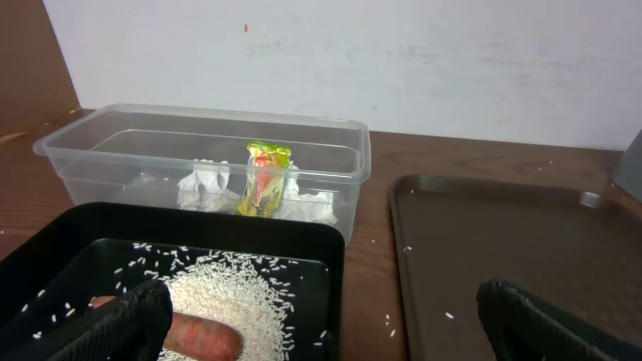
### In a straight line, how far is the black tray near column 65, row 262 from the fingertips? Answer in centimetres. No need to be exact.
33

### would 50 cm of forward travel leave the gripper short of the brown serving tray near column 545, row 237
Write 1 for yes and 0 for no.
0

### what's the side-to-side gap from the fingers to the brown serving tray near column 545, row 237
Answer in centimetres. No need to be exact. Use signs: + is right.
26

